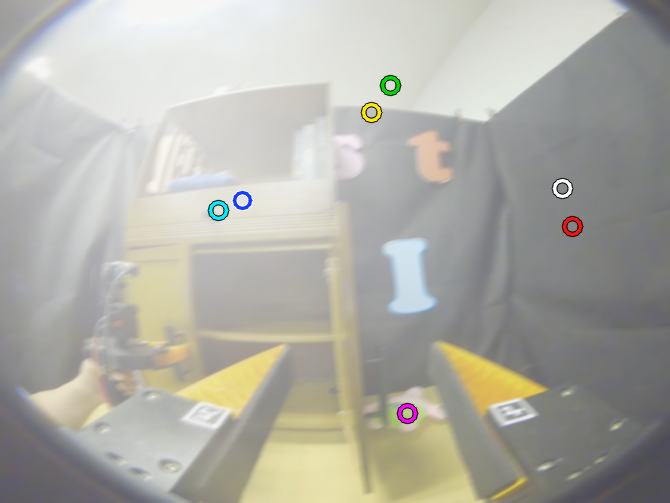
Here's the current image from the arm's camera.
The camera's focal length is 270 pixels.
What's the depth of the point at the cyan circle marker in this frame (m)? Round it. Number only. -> 0.56
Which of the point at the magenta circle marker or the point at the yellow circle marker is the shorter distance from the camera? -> point at the magenta circle marker
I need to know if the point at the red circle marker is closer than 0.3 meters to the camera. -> No.
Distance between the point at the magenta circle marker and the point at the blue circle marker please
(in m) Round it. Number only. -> 0.72
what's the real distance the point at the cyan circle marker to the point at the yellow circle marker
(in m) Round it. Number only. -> 0.93
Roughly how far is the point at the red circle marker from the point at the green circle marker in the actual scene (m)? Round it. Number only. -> 2.18
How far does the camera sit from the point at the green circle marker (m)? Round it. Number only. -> 1.98
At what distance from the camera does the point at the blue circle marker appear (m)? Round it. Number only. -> 0.57
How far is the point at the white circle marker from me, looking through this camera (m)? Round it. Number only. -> 0.67
